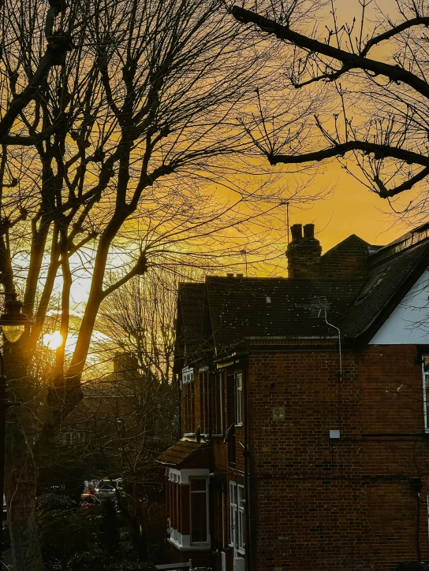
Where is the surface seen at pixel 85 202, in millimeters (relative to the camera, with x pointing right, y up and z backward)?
(-1967, 1263, -12700)

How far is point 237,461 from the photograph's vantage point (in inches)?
879

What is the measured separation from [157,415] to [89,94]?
33.6 feet

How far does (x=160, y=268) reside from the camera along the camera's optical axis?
44.2 ft

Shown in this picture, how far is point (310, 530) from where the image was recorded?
2030 cm

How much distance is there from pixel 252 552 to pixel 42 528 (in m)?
8.44

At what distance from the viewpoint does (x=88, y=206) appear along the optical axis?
12.9m

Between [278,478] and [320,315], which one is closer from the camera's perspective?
[278,478]

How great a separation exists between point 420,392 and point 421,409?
430 mm

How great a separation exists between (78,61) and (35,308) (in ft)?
17.7

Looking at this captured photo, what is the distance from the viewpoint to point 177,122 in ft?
41.5

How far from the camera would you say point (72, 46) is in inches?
397

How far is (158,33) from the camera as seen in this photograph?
41.3 ft

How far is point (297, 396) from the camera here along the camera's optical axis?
21116mm

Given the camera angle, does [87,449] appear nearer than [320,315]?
Yes

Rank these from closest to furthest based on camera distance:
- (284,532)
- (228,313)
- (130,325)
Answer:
(284,532)
(228,313)
(130,325)

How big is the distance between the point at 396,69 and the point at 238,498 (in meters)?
16.7

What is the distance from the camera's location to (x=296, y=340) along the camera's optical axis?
21.2m

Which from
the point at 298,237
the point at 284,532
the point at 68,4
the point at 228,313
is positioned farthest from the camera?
the point at 298,237

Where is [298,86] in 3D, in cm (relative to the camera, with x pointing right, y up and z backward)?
(80, 190, -794)

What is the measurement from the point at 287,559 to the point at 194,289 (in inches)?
516

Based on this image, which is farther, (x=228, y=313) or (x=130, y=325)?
(x=130, y=325)

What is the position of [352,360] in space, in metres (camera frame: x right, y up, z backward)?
(3.50, -1.91, -21.21)
